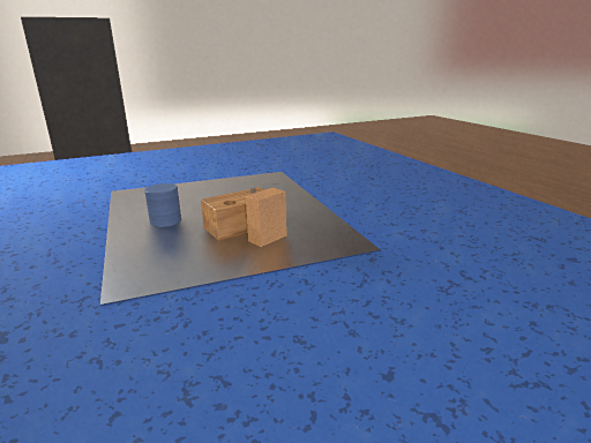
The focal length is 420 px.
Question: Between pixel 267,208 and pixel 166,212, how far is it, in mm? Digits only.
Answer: 183

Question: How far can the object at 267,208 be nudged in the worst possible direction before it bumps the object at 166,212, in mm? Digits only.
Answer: 143

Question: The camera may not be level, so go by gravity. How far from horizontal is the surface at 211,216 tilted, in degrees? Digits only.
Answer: 89

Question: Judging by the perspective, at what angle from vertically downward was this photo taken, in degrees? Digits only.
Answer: 67

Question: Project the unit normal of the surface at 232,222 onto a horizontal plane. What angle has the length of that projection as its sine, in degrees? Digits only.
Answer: 90

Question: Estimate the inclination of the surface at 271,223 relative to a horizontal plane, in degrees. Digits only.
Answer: 90

